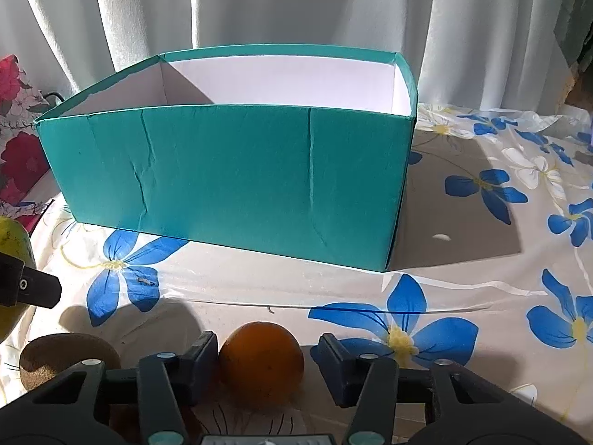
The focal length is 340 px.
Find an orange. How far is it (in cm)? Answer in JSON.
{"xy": [261, 363], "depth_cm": 12.8}
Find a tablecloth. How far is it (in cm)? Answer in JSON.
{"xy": [466, 235], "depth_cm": 24.4}
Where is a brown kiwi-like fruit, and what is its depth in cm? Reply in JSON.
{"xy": [65, 356], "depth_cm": 14.6}
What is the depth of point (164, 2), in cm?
36.4
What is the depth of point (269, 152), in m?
0.185
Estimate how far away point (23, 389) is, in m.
0.171
